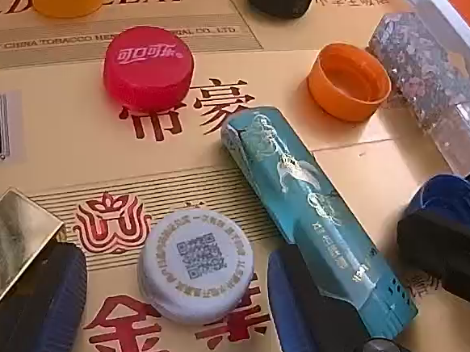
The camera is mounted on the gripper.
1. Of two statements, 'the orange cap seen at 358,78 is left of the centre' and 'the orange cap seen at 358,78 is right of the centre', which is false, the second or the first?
the first
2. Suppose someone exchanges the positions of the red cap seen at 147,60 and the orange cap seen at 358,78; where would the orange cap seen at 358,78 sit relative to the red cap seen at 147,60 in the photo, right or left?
left
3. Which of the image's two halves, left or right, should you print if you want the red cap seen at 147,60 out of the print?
right
